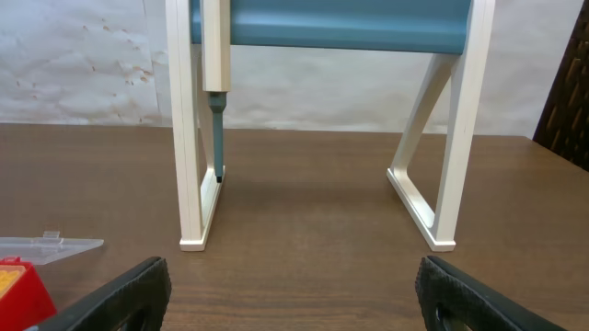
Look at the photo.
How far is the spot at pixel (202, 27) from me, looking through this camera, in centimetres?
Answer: 26.1
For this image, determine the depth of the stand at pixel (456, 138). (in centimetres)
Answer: 29.0
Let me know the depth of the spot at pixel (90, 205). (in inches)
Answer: 15.2
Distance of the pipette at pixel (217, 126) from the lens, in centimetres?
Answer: 40.3
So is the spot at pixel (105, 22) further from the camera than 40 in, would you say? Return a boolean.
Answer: false
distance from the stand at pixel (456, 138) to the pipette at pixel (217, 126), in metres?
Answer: 0.284
